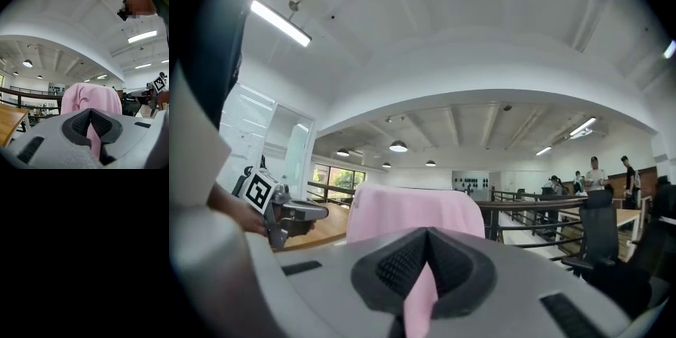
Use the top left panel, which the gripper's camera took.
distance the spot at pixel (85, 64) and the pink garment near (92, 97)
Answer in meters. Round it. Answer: 4.74 meters.
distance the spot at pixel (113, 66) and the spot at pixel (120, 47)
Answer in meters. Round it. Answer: 1.33 meters.
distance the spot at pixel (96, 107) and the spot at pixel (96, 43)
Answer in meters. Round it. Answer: 2.84 meters.
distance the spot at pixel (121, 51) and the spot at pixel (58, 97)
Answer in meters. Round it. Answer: 3.96 meters.
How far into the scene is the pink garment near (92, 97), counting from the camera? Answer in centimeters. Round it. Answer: 18 centimeters.
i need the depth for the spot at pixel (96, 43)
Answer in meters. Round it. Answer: 2.00 meters.
